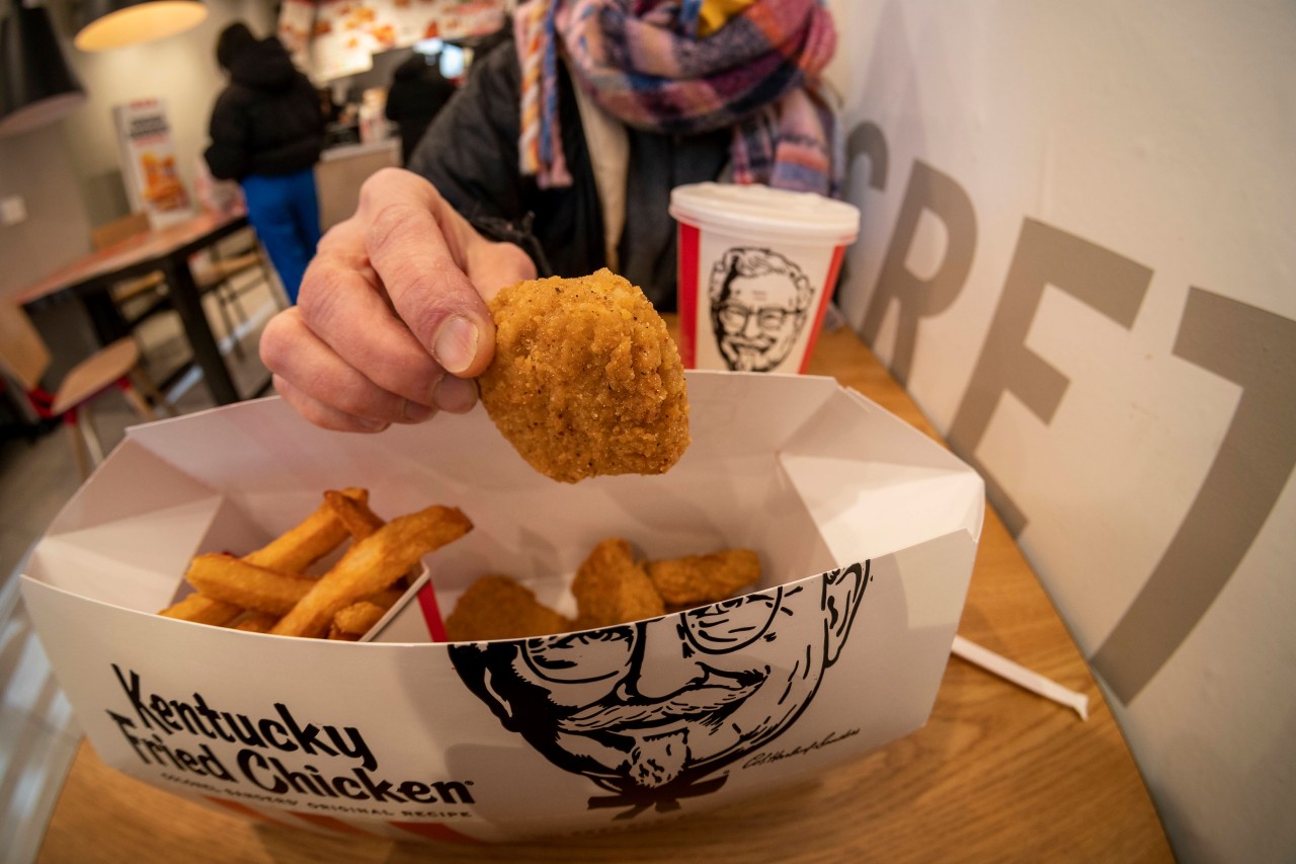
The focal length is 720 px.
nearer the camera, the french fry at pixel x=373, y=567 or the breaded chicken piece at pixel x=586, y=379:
The breaded chicken piece
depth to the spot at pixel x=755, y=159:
39 cm
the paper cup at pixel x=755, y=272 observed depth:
28 cm
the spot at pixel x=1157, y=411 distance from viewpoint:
22 cm
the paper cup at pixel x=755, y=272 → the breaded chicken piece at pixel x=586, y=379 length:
13 cm
